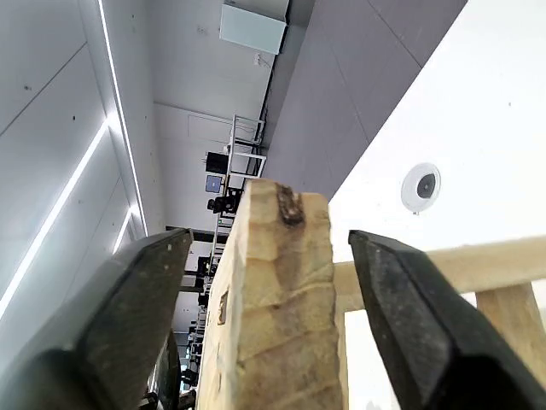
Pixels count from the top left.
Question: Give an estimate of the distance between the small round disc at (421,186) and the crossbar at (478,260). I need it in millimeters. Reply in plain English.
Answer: The Euclidean distance from the small round disc at (421,186) to the crossbar at (478,260) measures 213 millimeters.

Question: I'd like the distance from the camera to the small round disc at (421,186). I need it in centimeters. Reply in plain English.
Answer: The depth of the small round disc at (421,186) is 30.0 centimeters.

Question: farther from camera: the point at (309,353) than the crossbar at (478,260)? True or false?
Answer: false

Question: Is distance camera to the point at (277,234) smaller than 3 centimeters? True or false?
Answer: false

